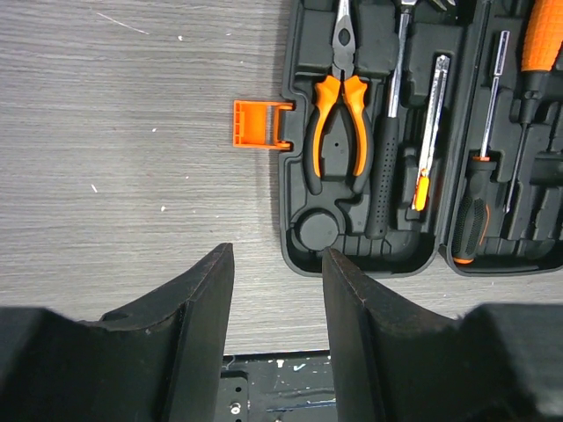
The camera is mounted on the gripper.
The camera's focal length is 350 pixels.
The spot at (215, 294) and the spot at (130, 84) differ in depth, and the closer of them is the spot at (215, 294).
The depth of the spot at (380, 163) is 289 mm.
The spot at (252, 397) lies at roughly 358 mm from the camera.
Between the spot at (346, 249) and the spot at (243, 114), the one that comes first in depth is the spot at (243, 114).
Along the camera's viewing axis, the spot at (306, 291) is 336 mm out.
